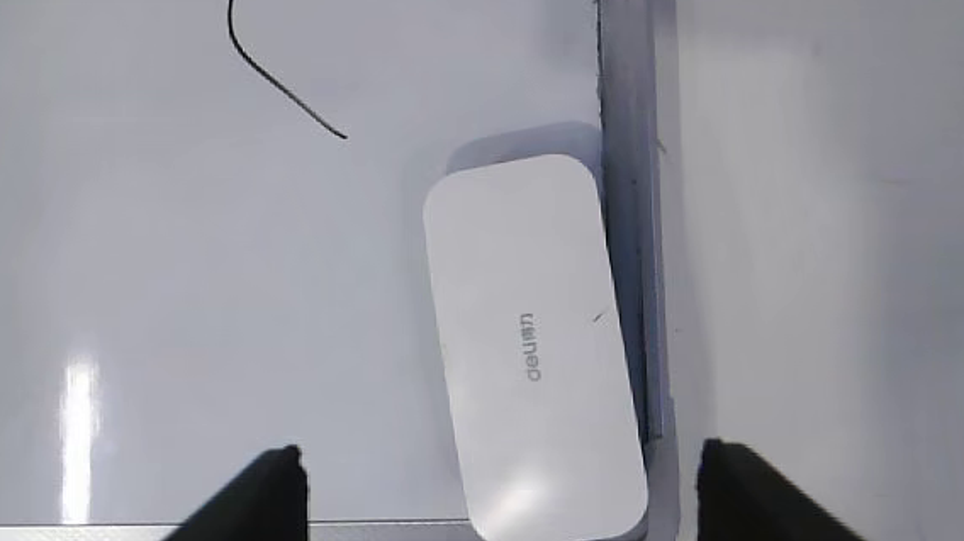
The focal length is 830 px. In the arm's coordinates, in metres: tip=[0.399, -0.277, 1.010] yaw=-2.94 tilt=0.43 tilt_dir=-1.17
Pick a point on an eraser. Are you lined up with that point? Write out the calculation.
Eraser: at (535, 350)
Going straight down, the gripper lands at: (530, 394)
Gap right in the image ≈ 0.001 m
Gap up in the image ≈ 0.015 m
Image right, in the arm's axes = (cos(yaw), sin(yaw)) = (cos(-2.94), sin(-2.94)) = (-0.980, -0.200)
Image up, in the arm's axes = (-sin(yaw), cos(yaw)) = (0.200, -0.980)
Move = gap right × image right + gap up × image up = 0.001 × (-0.980, -0.200) + 0.015 × (0.200, -0.980) = (0.002, -0.015) m
Target = tip + move = (0.399, -0.277) + (0.002, -0.015) = (0.401, -0.292) m
Distance to move = √(0.002² + (-0.015)²) = 0.015 m
Lined up (within 0.02 m)? 0.015 < 0.02, so yes
